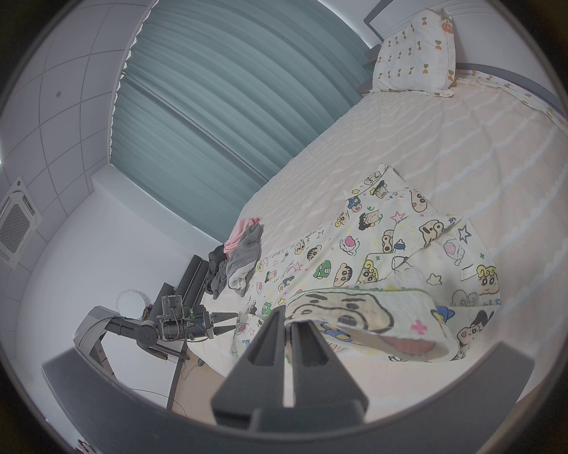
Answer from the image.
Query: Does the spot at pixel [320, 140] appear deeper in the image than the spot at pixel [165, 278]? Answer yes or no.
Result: no
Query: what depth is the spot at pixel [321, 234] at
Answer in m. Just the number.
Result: 0.41
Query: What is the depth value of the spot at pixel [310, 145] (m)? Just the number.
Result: 1.10
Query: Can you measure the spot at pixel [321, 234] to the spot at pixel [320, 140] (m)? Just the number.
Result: 0.84
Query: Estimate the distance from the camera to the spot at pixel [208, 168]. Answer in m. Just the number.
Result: 1.71
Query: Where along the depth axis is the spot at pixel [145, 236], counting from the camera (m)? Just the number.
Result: 1.94
